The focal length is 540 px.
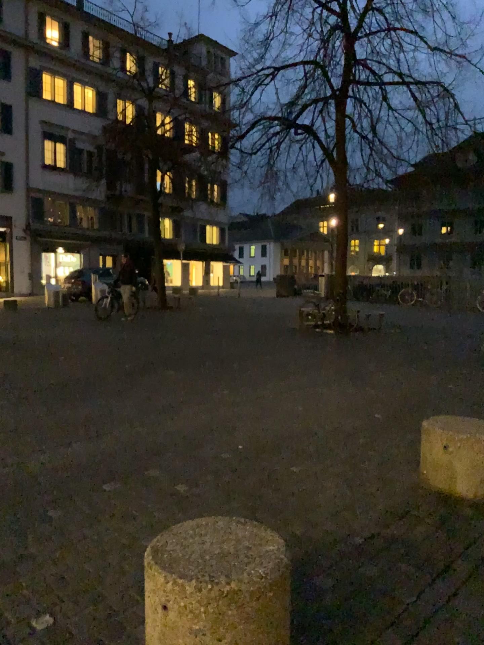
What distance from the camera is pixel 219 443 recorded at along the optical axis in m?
4.32

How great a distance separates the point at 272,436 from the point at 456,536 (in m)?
1.94

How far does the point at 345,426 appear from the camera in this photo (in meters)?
4.86

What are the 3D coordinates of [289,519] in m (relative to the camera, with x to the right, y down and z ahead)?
(0.27, 1.14, 3.01)

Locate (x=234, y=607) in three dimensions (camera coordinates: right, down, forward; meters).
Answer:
(-0.02, 0.89, 1.64)

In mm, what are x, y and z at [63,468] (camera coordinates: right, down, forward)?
(-1201, 1035, 3623)

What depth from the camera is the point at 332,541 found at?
2760 millimetres

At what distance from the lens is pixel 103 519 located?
2916mm

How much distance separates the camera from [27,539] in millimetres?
2666

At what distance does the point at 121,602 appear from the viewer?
7.15ft

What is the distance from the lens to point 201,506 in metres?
3.11

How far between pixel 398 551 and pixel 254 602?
127cm

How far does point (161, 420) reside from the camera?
4.93 metres

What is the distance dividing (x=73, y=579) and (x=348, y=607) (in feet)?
3.86

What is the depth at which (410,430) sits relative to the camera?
4.73 meters
